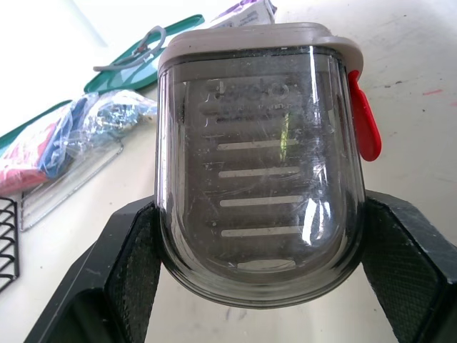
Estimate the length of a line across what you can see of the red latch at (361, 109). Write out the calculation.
True size ~ 3.3 cm
Endpoints: (353, 71), (373, 160)
Size in pixels = sqrt((373 - 353)**2 + (160 - 71)**2) = 91 px
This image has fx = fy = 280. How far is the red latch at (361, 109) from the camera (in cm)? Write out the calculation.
Depth = focal length * true size / size in pixels = 280 * 3.3 / 91 = 10.2 cm
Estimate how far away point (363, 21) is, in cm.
31.8
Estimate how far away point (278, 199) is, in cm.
8.3
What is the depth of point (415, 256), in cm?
6.3
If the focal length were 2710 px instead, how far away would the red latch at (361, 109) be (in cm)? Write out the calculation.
Depth = focal length * true size / size in pixels = 2710 * 3.3 / 91 = 98.3 cm
